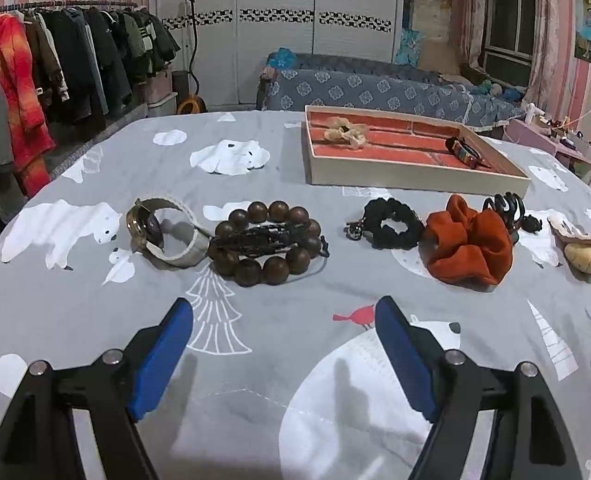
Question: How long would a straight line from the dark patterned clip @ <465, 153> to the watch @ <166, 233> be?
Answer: 44.0 centimetres

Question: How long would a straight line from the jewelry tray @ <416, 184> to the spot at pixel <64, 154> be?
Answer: 181.4 centimetres

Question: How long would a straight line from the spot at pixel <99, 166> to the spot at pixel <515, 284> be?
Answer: 53.0 centimetres

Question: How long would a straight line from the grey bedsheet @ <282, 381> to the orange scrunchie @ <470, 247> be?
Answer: 17.4 centimetres

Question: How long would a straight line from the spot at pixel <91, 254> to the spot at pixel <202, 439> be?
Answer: 18.8 centimetres

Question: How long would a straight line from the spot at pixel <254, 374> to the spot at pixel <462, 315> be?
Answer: 15.1 centimetres

